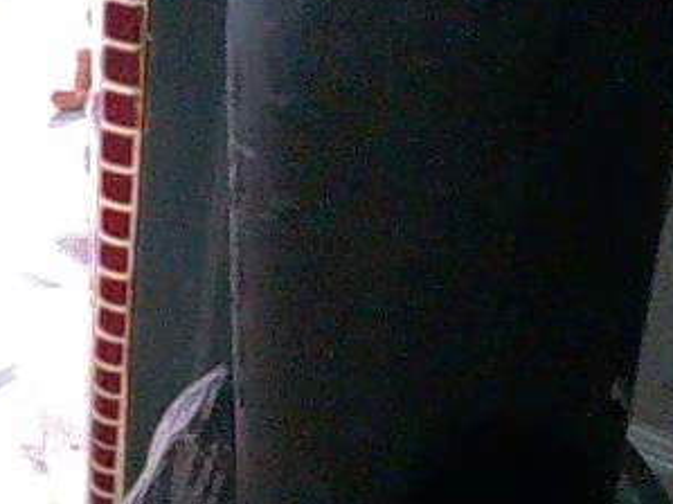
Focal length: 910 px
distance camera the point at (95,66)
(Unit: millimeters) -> Somewhere near 398 millimeters.
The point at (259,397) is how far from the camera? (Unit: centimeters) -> 6 centimeters or so.
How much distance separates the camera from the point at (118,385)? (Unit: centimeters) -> Looks like 50 centimeters.
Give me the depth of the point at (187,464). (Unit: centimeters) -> I'd estimate 7 centimeters.
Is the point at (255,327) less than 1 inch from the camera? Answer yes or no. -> no
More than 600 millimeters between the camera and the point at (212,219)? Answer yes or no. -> no
